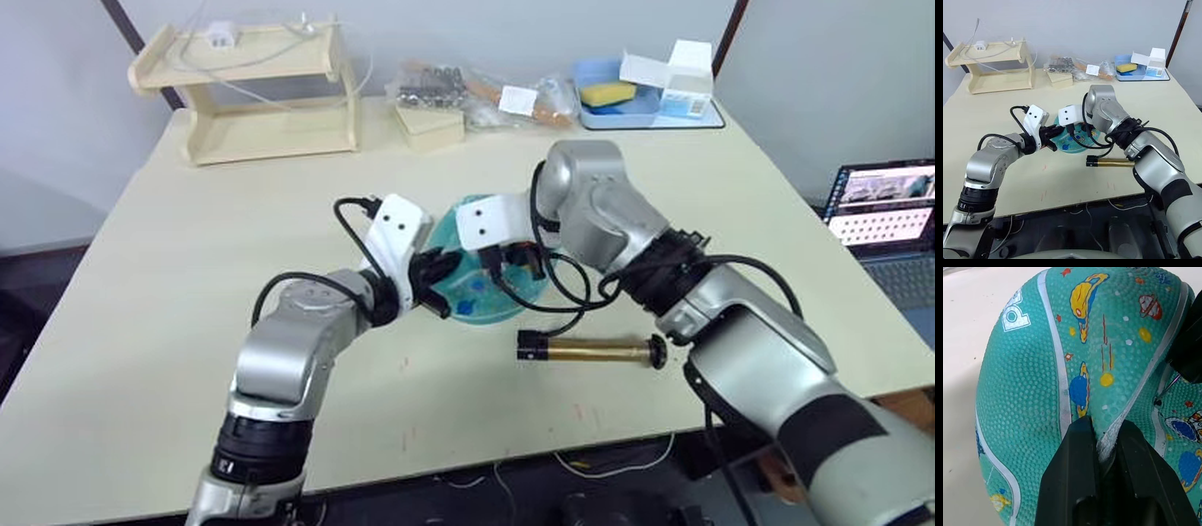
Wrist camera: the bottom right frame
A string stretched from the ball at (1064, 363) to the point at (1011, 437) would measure 4 cm.
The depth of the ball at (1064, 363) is 11 cm.
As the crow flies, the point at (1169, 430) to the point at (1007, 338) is 9 cm.
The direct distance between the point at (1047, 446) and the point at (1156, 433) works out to 5 cm.
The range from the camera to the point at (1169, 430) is 11 cm.
